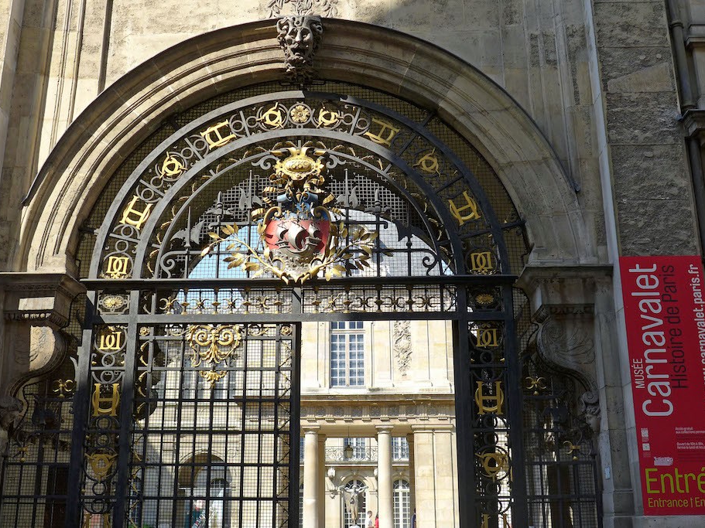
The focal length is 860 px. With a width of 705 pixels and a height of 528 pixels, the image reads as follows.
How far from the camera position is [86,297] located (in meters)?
9.62

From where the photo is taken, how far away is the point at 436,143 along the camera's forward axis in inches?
391

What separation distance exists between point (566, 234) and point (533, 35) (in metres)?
2.45

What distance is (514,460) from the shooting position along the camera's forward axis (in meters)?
8.87

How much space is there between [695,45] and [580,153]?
5.46 ft

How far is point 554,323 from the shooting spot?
9.07 meters

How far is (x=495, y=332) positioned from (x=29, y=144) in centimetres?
563

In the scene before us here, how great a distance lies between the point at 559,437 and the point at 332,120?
4383 millimetres

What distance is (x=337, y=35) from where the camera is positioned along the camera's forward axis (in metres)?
10.1

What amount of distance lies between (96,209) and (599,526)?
6.54m

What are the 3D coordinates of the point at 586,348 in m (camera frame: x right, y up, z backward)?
(2.41, -0.87, -8.94)

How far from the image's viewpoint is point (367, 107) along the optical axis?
10.1 m

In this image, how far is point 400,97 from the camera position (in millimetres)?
10230

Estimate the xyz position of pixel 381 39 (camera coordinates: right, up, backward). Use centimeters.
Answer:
(34, 260, -1000)

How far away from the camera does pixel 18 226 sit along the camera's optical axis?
370 inches

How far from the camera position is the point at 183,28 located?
33.4 ft

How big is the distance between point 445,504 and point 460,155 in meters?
17.5

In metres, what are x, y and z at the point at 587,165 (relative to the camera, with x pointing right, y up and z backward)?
(2.55, 1.07, -9.42)
